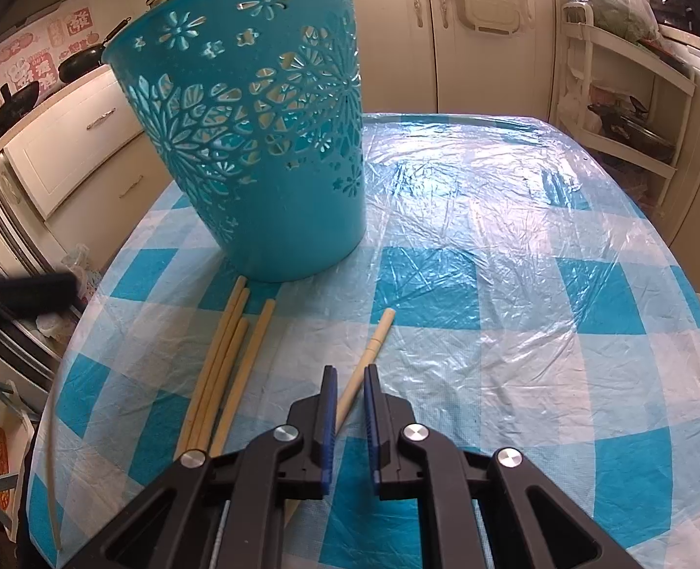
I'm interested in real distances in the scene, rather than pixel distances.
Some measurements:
- measured distance the spot at pixel <587, 326> to the spot at pixel <172, 317>: 25 cm
- relative depth the spot at pixel <172, 317> wrt the spot at pixel <598, 317>: 5 cm
- camera depth of the spot at pixel <194, 178>: 12 cm
